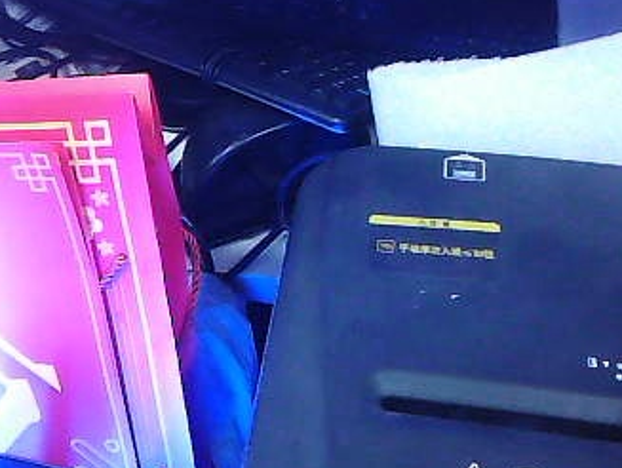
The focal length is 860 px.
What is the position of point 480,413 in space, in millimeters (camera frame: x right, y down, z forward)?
(75, 80, 388)

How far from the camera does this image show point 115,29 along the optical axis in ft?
2.380

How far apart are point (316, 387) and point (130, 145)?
0.160m

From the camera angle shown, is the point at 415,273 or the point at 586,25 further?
the point at 586,25

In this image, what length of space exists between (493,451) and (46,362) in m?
0.273

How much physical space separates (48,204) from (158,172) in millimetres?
63

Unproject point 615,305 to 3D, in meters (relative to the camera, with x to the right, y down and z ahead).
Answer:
(0.147, 0.035, 0.431)

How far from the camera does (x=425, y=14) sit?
72.0cm

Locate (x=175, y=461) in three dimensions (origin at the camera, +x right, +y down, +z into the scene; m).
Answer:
(-0.085, 0.143, 0.536)

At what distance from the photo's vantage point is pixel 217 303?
1.938ft

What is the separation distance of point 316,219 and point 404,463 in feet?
0.471

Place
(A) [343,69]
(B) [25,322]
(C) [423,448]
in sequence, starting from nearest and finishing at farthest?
(C) [423,448]
(B) [25,322]
(A) [343,69]

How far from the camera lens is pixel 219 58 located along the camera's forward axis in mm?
681

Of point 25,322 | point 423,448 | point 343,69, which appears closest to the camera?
point 423,448

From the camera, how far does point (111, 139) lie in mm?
446

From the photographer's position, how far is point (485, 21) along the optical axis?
71.2cm

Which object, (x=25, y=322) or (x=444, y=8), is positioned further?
(x=444, y=8)

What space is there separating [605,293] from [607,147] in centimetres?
11.7

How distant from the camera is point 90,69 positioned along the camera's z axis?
2.497 feet

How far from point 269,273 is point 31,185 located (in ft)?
0.796

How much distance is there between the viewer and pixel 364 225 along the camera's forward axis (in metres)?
0.457

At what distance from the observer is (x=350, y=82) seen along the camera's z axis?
25.85 inches

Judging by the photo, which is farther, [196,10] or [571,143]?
[196,10]
